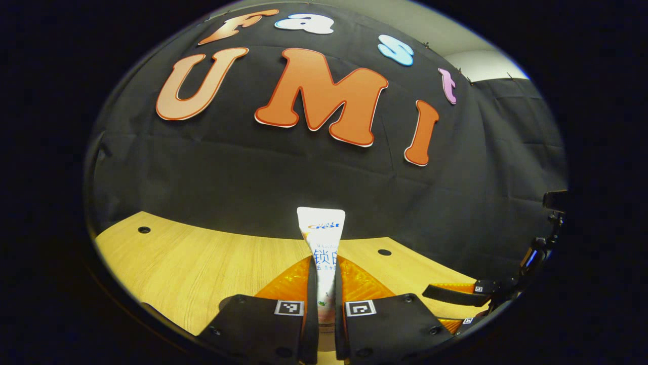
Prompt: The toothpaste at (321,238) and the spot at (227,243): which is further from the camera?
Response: the spot at (227,243)

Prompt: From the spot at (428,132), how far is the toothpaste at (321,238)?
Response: 73.6 centimetres

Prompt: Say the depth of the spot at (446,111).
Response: 61.0 centimetres

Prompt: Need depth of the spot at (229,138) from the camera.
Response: 35.6 centimetres

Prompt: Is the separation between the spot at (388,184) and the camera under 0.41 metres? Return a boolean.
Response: false

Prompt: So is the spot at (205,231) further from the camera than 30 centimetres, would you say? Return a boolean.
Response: true

